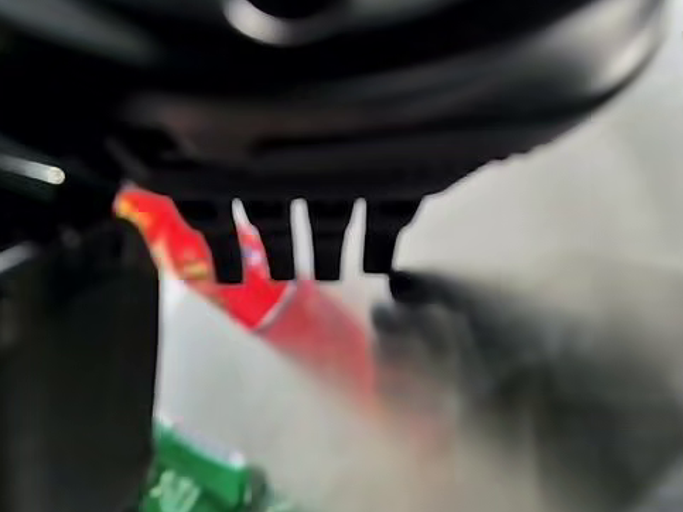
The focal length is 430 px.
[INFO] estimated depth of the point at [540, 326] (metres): 0.130
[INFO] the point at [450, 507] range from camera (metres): 0.090
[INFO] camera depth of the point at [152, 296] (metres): 0.076
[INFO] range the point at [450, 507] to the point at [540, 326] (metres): 0.064
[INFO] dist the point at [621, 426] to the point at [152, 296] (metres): 0.113
